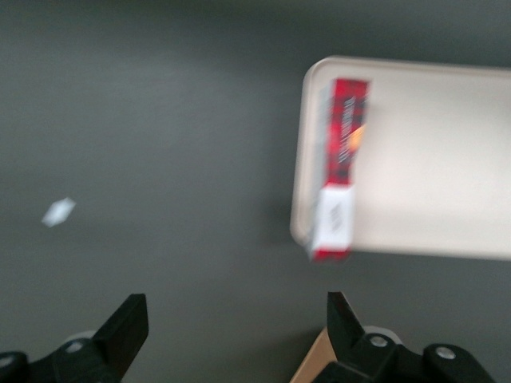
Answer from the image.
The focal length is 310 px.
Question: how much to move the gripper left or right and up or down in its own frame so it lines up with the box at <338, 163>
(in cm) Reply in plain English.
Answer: The alignment correction needed for the box at <338, 163> in the end effector's frame is 10.7 centimetres to the right and 5.7 centimetres up.

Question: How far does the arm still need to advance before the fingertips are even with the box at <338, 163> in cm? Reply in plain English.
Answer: The forward distance from the fingertips along the tool axis to the box at <338, 163> is 20.7 centimetres.

